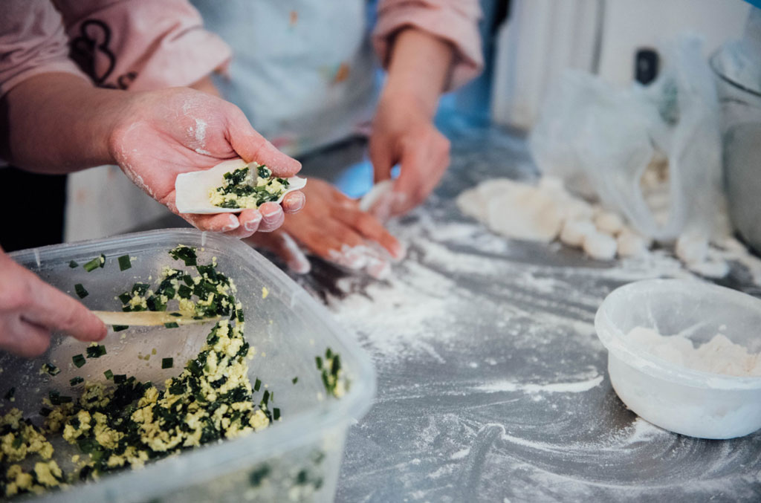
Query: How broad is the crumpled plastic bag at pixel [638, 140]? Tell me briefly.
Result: Close to 20.9 cm.
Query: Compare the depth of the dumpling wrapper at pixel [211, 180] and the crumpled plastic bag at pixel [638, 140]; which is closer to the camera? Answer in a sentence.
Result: The dumpling wrapper is closer.
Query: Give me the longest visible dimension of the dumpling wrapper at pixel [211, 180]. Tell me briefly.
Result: 9.8 cm.
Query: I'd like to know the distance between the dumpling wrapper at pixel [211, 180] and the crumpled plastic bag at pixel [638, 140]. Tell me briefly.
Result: About 50.3 cm.
